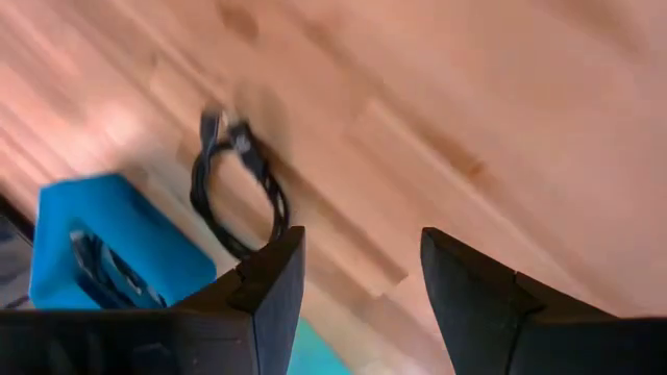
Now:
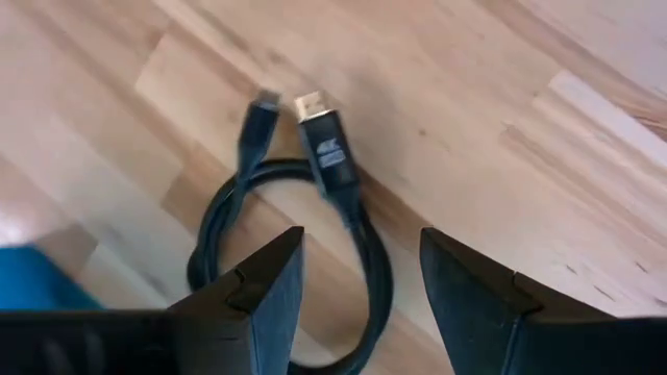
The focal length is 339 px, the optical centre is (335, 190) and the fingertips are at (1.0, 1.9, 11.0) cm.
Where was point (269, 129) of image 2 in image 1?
[214, 128]
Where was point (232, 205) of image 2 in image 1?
[205, 166]
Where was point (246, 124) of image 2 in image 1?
[201, 124]
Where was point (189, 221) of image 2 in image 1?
[188, 167]
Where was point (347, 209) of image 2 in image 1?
[256, 172]
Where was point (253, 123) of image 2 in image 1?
[205, 126]
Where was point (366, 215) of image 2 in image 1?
[269, 173]
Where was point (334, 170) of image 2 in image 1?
[246, 154]
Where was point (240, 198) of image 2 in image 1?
[208, 163]
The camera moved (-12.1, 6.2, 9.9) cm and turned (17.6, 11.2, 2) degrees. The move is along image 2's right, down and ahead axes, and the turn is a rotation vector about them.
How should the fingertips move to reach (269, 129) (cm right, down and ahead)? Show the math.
In image 1: (214, 128)
Lens distortion: small
With the camera's turn undone = (214, 128) rotated by (-17.6, -11.2, -2) degrees = (133, 238)
Parallax in x = 133 - 269 = -136 px
Pixels from centre = 133 - 335 = -202 px
Depth = (focal length * move right - pixels from centre * move ahead) / parallax = (339 * (-12.1) - (-202) * 9.9) / (-136) = (-4101.9 - (-1999.8)) / (-136) = -2102.1 / (-136) = 15.5 cm
Right of the camera = (x - centre x) * depth / focal length = (269 - 335) * 15.5 / 339 = -3.0 cm
Down from the camera = (y - centre y) * depth / focal length = (129 - 190) * 15.5 / 339 = -2.8 cm
Offset = (right, down, depth) - fingertips = (-3.0, -2.8, 15.5) - (1.0, 1.9, 11.0) = (-4.0, -4.7, 4.5) cm
Would closing now pinch that exact spot? no
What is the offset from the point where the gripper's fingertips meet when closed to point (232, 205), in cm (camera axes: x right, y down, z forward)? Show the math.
In image 1: (205, 166)
Lens distortion: small
With the camera's turn undone = (205, 166) rotated by (-17.6, -11.2, -2) degrees = (117, 282)
Parallax in x = 117 - 232 = -115 px
Pixels from centre = 117 - 335 = -218 px
Depth = (focal length * move right - pixels from centre * move ahead) / parallax = (339 * (-12.1) - (-218) * 9.9) / (-115) = (-4101.9 - (-2158.2)) / (-115) = -1943.7 / (-115) = 16.9 cm
Right of the camera = (x - centre x) * depth / focal length = (232 - 335) * 16.9 / 339 = -5.1 cm
Down from the camera = (y - centre y) * depth / focal length = (205 - 190) * 16.9 / 339 = 0.7 cm
Offset = (right, down, depth) - fingertips = (-5.1, 0.7, 16.9) - (1.0, 1.9, 11.0) = (-6.1, -1.2, 5.9) cm
Would closing now pinch that exact spot? no
